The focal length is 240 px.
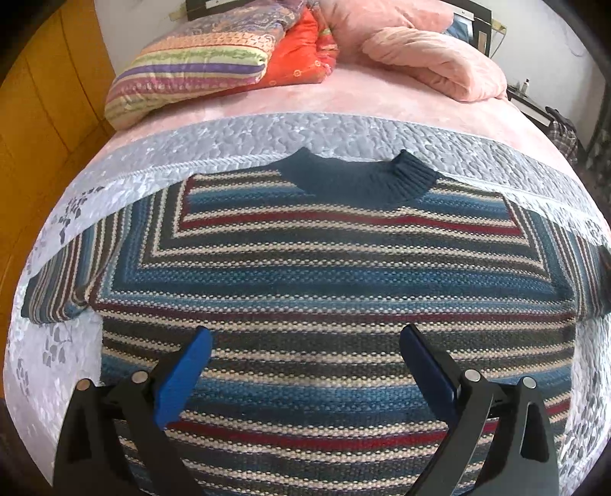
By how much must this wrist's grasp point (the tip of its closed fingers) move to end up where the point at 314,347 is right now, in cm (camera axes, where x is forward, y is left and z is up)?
(2.9, -0.7, -2.9)

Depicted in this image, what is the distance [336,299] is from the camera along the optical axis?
0.180 meters

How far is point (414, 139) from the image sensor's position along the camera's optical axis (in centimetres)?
30.8

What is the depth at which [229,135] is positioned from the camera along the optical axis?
1.092 ft

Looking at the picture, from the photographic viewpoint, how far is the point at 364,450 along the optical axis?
116 millimetres

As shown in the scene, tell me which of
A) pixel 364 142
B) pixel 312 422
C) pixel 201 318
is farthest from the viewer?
pixel 364 142

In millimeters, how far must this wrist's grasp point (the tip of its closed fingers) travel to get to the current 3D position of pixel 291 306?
49

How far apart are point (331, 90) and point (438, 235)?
43.8cm

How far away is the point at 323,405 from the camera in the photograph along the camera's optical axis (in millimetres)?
137

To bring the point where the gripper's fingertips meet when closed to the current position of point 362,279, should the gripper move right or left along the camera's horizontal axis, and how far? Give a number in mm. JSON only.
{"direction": "right", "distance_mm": 48}

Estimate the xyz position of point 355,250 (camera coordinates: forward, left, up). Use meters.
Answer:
(0.200, -0.044, 0.007)

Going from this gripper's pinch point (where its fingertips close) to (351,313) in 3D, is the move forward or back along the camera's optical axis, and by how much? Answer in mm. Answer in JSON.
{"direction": "forward", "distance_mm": 42}

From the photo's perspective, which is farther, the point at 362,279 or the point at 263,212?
the point at 263,212

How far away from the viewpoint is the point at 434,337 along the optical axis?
0.156 metres

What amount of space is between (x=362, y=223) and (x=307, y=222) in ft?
0.170

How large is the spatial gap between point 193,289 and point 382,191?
0.695 ft

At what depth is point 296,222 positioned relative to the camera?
21.9 centimetres

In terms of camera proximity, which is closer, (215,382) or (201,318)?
(215,382)

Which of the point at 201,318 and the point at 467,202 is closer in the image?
the point at 201,318

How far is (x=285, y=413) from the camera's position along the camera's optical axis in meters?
0.134

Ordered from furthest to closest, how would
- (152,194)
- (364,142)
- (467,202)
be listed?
(364,142)
(152,194)
(467,202)

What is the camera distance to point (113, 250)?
0.218 metres

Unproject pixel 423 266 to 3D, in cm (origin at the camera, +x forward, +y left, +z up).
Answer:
(18.9, -10.6, -0.7)

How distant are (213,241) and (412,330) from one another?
0.190 m

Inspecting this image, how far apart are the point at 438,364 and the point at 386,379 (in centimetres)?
8.6

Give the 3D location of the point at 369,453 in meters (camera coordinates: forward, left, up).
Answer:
(0.115, -0.045, -0.136)

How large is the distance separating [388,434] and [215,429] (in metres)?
0.124
